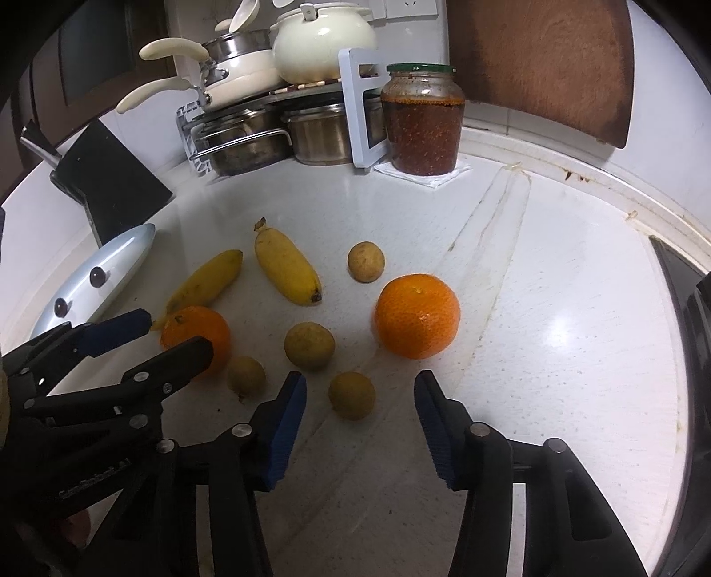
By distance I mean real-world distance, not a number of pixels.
**Question:** How distant is the spot at pixel column 329, row 103 from the spot at pixel column 383, row 274?
**Answer:** 26.8 cm

**Question:** how far the spot at pixel column 317, row 476 from the spot at pixel column 403, row 200
**Answer:** 25.7 cm

**Question:** Determine the distance from the spot at pixel column 194, row 142 to the spot at pixel column 314, row 160.
**Answer:** 29.2 cm

**Question:** Looking from the camera, how much further away is the spot at pixel column 194, row 142 than the spot at pixel column 403, row 200?
**Answer:** 13.6 cm

**Question:** what depth is the spot at pixel column 314, row 160 at
**Answer:** 36.5 cm

**Question:** Looking at this photo, what's the depth of the spot at pixel column 154, row 260?
**Answer:** 26.5 cm

